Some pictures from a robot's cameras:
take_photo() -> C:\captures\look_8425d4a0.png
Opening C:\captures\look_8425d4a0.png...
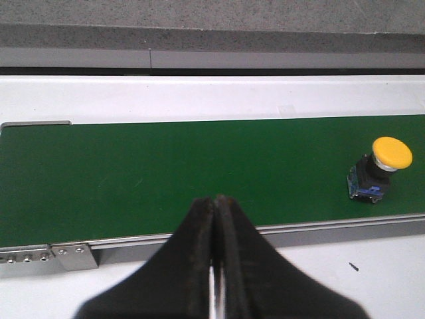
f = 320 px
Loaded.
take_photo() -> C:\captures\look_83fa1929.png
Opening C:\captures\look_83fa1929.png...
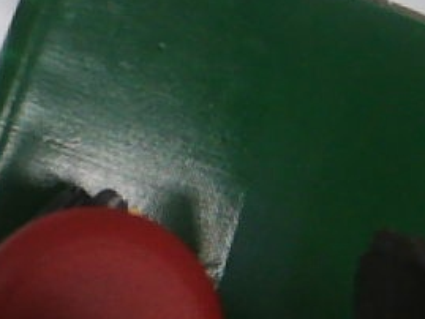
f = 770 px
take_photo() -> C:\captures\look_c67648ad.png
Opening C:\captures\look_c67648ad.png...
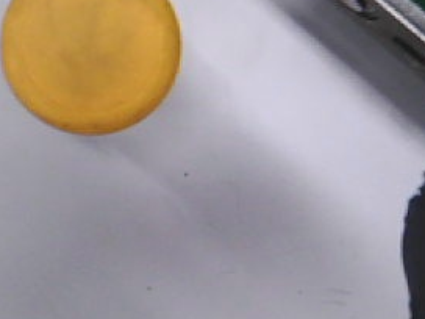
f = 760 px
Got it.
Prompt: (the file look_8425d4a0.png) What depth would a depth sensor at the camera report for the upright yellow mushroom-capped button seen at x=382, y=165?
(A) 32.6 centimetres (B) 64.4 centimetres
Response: A

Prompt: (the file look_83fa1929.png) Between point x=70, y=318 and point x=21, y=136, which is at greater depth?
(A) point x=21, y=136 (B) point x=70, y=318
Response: A

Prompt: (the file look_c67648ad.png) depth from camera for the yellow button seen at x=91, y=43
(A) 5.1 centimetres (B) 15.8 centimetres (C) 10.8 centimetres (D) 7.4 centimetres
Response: B

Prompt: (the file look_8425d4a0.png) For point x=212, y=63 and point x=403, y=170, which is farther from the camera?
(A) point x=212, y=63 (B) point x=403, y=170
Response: A

